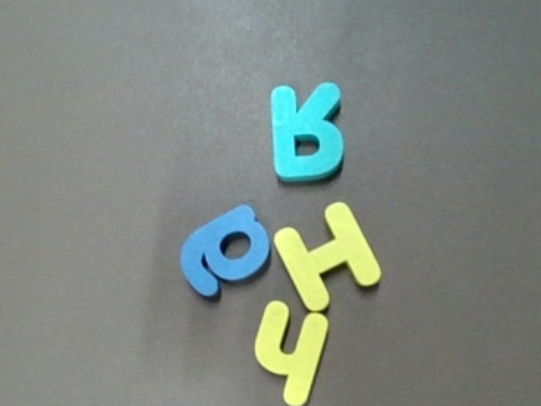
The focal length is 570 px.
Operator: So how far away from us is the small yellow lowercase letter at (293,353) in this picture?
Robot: About 8 inches.
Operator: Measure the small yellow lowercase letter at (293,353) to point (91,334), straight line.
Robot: About 3 inches.
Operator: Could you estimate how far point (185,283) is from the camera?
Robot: About 8 inches.
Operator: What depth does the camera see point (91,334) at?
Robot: About 8 inches.
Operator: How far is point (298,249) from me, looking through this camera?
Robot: About 8 inches.
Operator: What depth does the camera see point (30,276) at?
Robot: About 8 inches.
